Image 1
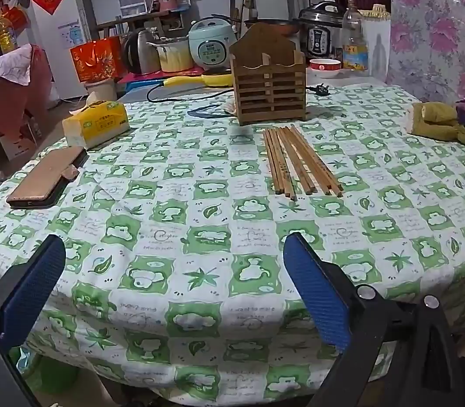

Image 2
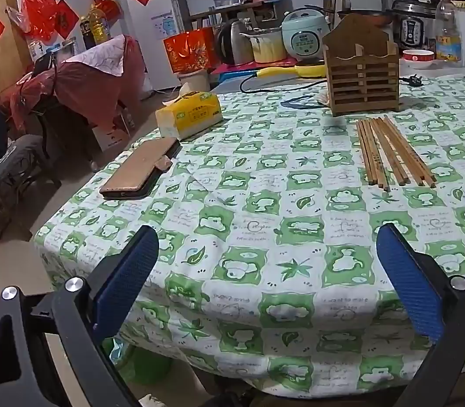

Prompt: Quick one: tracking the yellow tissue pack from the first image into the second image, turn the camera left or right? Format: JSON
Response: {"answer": "right"}

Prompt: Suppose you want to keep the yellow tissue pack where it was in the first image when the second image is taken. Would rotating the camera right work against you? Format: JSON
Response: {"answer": "no"}

